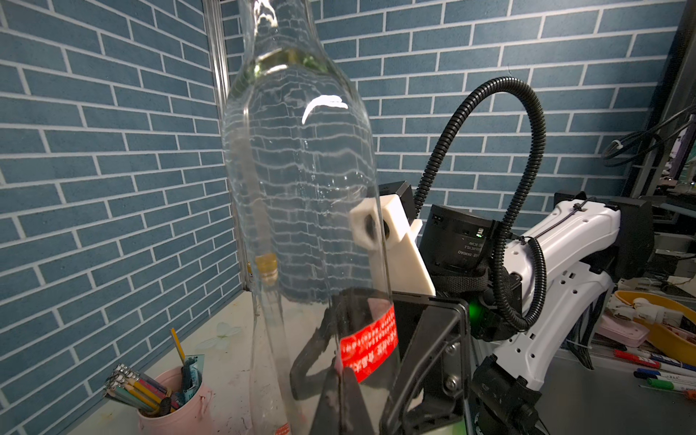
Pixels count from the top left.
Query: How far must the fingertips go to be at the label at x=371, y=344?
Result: 0.018 metres
